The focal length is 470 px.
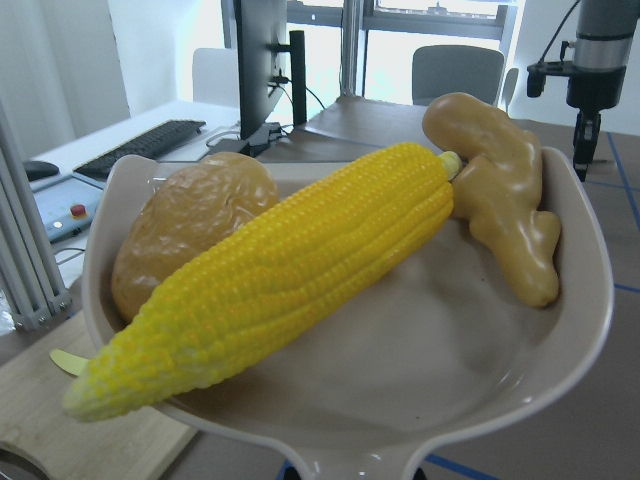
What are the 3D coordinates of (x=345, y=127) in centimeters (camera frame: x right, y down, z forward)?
(6.0, -27.5, 111.0)

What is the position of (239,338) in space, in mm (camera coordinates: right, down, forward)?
(-28, 33, 159)

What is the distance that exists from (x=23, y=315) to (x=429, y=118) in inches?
21.31

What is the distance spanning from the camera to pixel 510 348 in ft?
0.693

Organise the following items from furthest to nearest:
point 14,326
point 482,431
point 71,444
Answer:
point 14,326 → point 71,444 → point 482,431

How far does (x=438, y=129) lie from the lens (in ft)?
0.785

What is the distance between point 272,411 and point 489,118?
183 mm

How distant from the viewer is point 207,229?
21.4 centimetres

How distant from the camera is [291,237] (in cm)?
17.9

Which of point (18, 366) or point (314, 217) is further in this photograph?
point (18, 366)

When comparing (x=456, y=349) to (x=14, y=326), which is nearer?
(x=456, y=349)

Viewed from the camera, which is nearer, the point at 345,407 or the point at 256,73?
the point at 345,407

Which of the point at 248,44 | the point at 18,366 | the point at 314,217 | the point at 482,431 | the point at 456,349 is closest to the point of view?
the point at 482,431

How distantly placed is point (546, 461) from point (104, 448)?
1.335 feet

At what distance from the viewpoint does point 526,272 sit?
0.212 m

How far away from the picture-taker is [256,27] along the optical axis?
0.915 m

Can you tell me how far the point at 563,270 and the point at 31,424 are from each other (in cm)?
47.6

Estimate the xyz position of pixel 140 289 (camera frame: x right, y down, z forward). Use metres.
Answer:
(-0.077, 0.020, 0.199)

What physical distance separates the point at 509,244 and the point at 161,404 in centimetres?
16.5

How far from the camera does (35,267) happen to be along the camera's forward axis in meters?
0.558

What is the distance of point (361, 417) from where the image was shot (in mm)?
197

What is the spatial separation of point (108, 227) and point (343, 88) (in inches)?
47.29

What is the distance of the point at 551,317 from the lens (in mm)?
208
